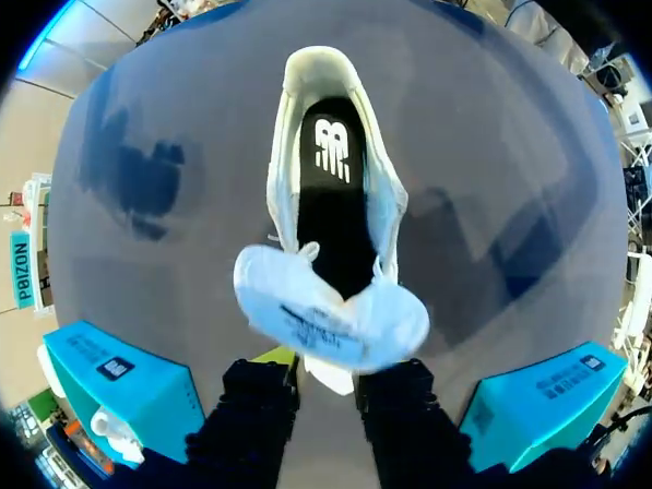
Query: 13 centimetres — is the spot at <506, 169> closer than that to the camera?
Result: No
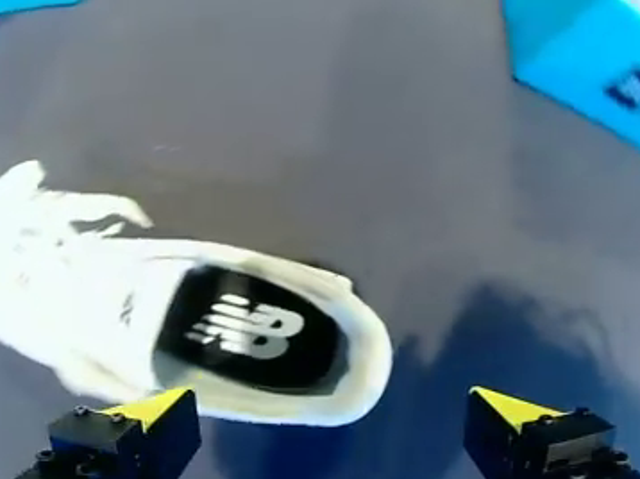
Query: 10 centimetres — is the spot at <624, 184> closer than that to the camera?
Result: No
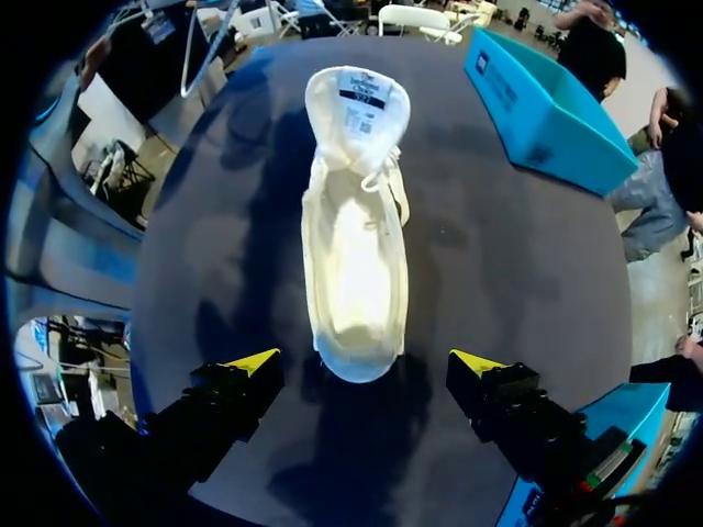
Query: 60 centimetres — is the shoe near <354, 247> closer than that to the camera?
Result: Yes
